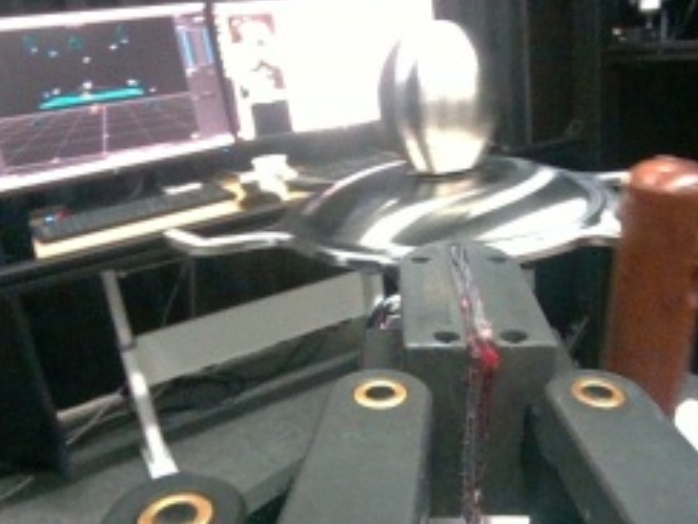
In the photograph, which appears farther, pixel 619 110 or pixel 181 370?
pixel 181 370

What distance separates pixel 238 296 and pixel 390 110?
80.27 inches

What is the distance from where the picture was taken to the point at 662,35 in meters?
1.373

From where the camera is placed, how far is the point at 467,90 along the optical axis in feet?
0.471

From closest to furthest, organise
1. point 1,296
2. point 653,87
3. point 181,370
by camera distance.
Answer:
point 1,296 < point 653,87 < point 181,370

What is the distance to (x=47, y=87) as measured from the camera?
145.6cm

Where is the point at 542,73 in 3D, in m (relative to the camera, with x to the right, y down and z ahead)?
(0.478, -0.465, 1.502)

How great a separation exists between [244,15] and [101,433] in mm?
1365

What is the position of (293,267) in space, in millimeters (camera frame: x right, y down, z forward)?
(-191, 22, 2215)

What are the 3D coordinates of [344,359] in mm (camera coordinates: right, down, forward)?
(-10, 358, 2278)

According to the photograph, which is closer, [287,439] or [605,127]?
[605,127]

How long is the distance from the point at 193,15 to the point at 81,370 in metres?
1.242

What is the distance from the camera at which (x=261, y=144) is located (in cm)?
174.0

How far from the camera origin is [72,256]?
1044 millimetres

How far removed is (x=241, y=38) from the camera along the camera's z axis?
1612 mm

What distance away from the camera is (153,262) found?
1.106 metres

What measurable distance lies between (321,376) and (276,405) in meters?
0.209

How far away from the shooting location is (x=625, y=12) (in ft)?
4.639

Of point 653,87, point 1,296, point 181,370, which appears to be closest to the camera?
point 1,296

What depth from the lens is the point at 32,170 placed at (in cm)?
147.7

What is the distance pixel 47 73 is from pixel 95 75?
0.100 meters

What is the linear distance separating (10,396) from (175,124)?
2.675 ft
